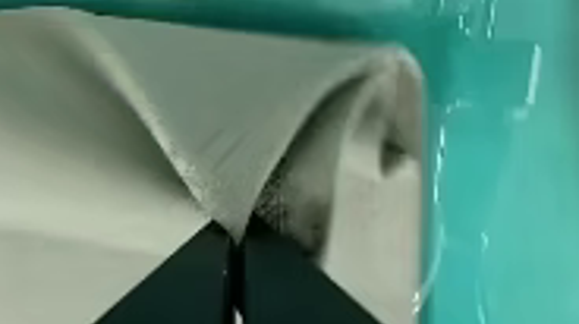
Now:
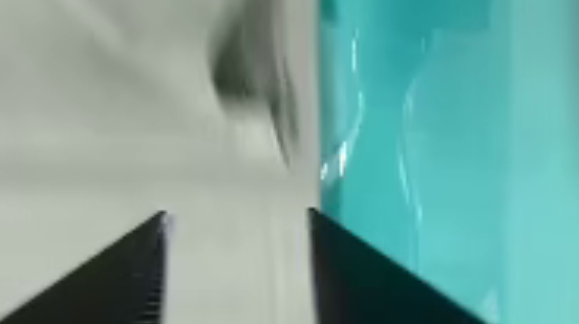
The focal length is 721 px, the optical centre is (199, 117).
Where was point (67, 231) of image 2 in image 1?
out of view
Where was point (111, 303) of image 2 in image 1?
on the gripper
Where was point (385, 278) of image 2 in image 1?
on the gripper
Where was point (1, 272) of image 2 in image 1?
out of view
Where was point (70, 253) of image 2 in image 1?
out of view
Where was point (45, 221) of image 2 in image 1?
out of view
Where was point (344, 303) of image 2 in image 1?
on the gripper
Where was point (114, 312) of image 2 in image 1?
on the gripper
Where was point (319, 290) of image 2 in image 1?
on the gripper
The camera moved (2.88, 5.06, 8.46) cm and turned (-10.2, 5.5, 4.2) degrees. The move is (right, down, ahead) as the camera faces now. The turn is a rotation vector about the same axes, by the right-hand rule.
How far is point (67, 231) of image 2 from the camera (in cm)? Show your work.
Match in image 1: out of view, so can't triangulate
Depth ~ 28.7 cm
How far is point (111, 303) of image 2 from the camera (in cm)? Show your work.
Match in image 1: it moves with the camera, so can't triangulate
Depth ~ 11.9 cm
